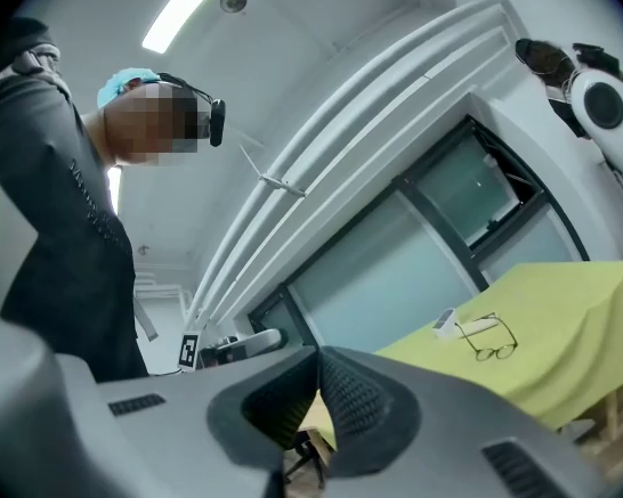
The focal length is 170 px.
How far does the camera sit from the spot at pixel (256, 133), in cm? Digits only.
185.5
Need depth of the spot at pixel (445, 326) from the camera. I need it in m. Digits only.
0.578
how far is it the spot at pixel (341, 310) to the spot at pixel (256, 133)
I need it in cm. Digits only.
227.5
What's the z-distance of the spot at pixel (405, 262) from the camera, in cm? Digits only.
131.2
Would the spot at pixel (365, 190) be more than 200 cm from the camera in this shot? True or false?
false
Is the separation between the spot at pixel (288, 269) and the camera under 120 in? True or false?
true
